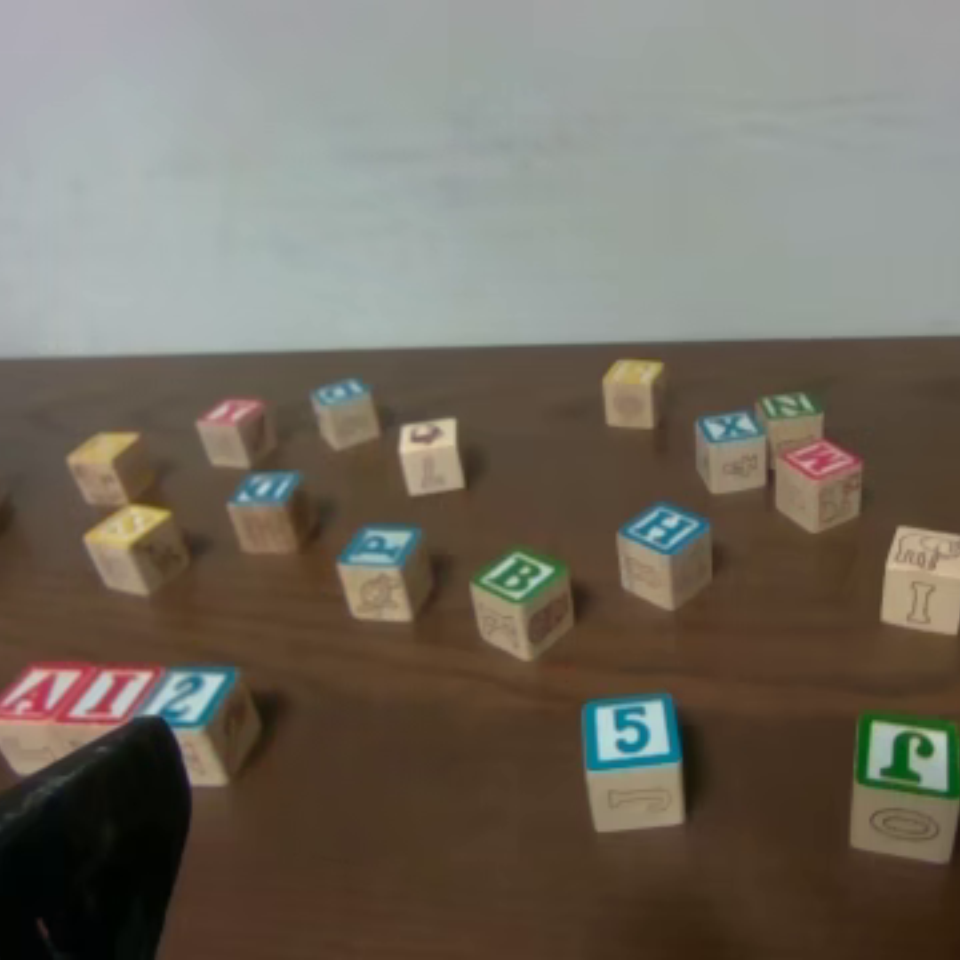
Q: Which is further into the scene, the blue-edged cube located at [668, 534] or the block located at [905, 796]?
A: Probably the blue-edged cube.
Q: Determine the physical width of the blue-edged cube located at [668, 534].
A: About 4.3 cm across.
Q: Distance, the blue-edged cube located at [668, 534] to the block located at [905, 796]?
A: ~15.0 cm
